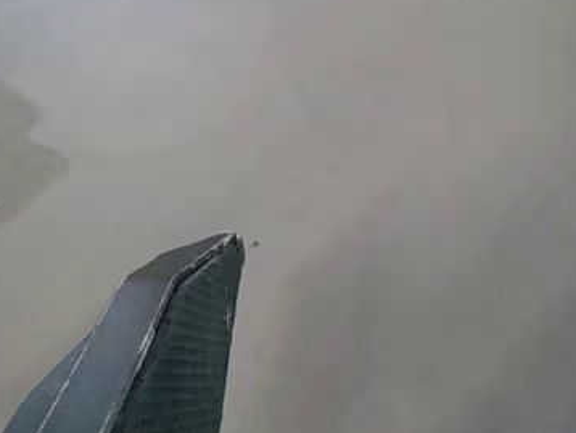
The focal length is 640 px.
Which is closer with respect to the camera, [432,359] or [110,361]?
[110,361]

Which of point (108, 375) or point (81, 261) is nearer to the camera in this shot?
point (108, 375)

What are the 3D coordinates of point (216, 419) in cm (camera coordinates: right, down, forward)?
(-1.0, 2.8, 9.0)

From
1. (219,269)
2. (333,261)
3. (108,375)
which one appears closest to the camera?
(108,375)

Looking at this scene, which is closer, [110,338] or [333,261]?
[110,338]

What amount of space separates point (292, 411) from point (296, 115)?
7.2 cm

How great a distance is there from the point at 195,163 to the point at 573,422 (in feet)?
0.326

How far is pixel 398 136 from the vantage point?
0.475 feet

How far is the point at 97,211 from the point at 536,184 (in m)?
0.099

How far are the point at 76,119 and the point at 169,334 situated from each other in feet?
0.374

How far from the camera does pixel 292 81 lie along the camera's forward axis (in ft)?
0.532

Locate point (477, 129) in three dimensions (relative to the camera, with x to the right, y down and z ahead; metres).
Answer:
(0.043, -0.020, 0.139)

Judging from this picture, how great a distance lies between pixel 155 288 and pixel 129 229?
7.3cm

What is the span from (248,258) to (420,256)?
3.7cm

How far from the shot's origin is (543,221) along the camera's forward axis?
0.400 ft

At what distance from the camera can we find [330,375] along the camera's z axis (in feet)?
0.391

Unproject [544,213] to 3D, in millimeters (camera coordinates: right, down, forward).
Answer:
(52, -1, 123)

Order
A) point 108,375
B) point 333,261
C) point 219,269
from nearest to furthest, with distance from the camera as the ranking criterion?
1. point 108,375
2. point 219,269
3. point 333,261

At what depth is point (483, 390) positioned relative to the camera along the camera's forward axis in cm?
10.9

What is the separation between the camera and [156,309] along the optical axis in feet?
0.240

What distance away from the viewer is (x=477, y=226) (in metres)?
0.127

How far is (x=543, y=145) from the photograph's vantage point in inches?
5.20

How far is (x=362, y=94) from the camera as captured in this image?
0.154 m
